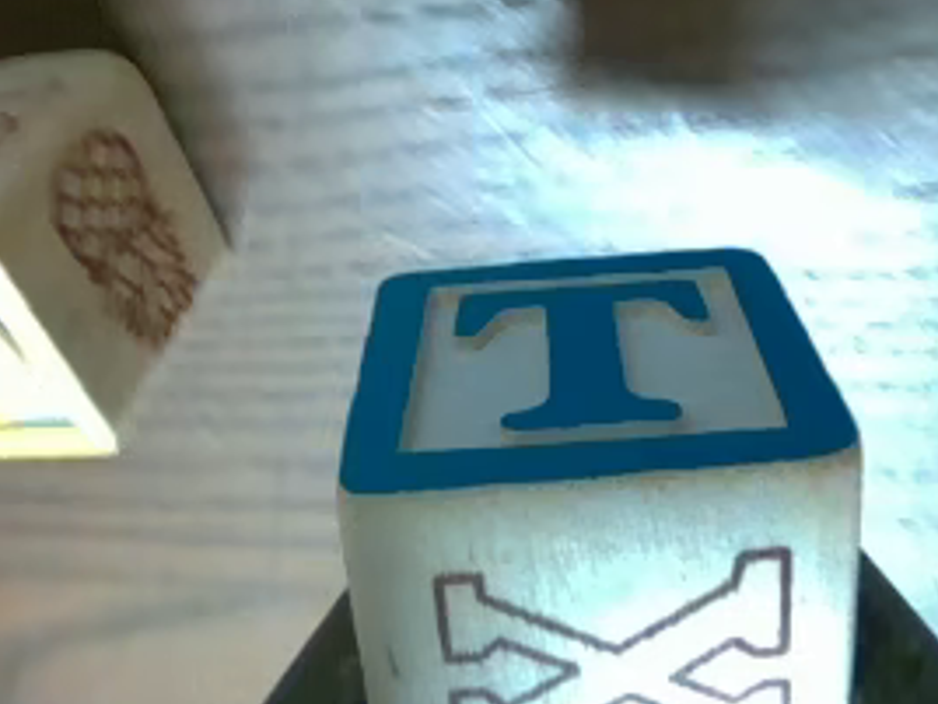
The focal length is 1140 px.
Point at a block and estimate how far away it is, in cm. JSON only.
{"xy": [603, 450], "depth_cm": 6.7}
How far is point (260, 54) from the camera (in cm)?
11.7
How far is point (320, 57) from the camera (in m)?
0.116
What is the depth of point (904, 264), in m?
0.121
